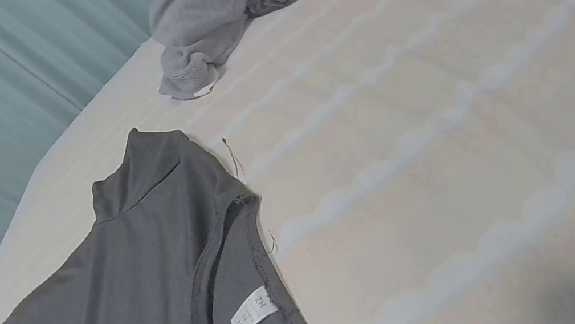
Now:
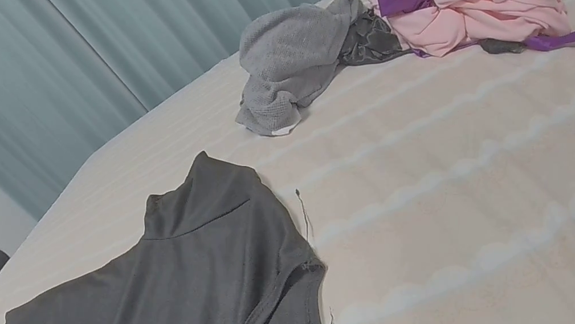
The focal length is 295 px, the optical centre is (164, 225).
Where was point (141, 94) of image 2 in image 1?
[72, 94]
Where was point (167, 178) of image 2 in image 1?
[108, 163]
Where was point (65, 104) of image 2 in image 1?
[0, 121]
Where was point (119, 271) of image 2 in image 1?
[80, 261]
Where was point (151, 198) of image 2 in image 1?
[95, 186]
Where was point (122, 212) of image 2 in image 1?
[74, 207]
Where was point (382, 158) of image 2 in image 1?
[294, 88]
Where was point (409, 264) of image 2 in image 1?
[333, 171]
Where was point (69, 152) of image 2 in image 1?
[15, 168]
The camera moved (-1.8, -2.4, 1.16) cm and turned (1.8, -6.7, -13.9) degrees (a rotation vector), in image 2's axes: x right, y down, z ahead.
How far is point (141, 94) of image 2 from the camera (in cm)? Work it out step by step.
Same point in image 1: (72, 94)
Lens distortion: too large to triangulate
Depth: about 165.0 cm
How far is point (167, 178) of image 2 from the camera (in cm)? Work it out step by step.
Same point in image 1: (108, 163)
Lens distortion: small
Without the rotation = (108, 163) rotated by (-1.8, 6.7, 13.9) degrees = (158, 166)
Shift in y = 166 - 178 = -12 px
Pixels from centre = 166 - 225 = -59 px
Depth = (focal length * move down - pixels from centre * move ahead) / shift = (295 * (-2.4) - (-59) * 1.16) / (-12) = (-708 - (-68.44)) / (-12) = -639.56 / (-12) = 53.3 cm
